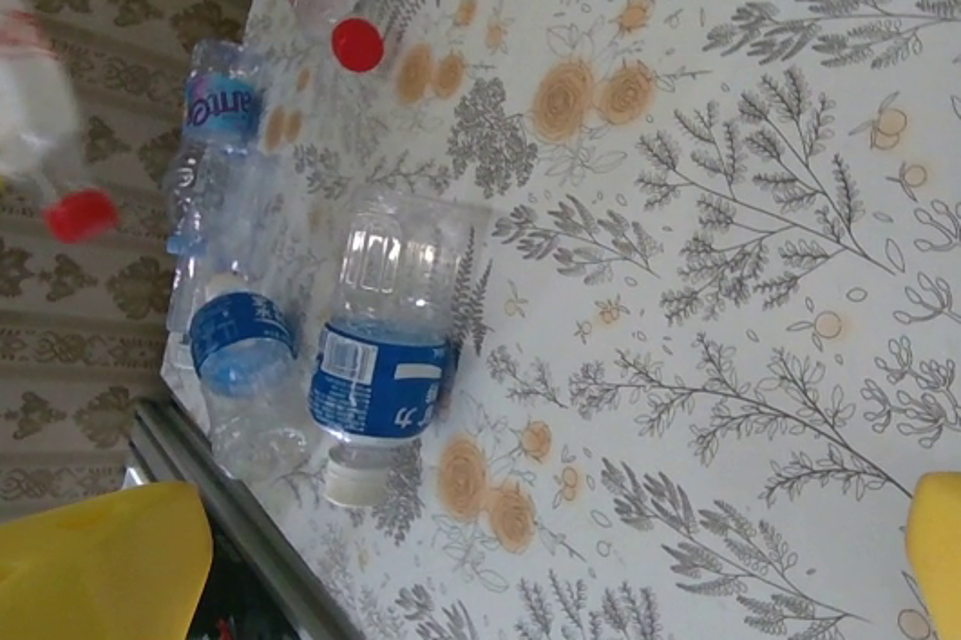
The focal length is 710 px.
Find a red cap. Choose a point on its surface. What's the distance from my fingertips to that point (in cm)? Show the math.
Where the fingertips would meet: at (558, 512), depth ≈ 9.3 cm
Red cap: at (357, 44), depth ≈ 45.4 cm
Forward = object depth − fingertip depth = 45.4 − 9.3 = 36.1 cm
Right of the fingertips ≈ -12.5 cm
Down from the fingertips ≈ -16.4 cm
Straight-line distance = √(forward² + right² + down²) = √(36.1² + (-12.5)² + (-16.4)²) = 41.6 cm
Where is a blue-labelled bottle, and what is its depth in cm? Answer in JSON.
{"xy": [386, 353], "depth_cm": 33.6}
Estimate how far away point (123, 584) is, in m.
0.08
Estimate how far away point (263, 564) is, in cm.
48.1
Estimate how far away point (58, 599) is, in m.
0.07
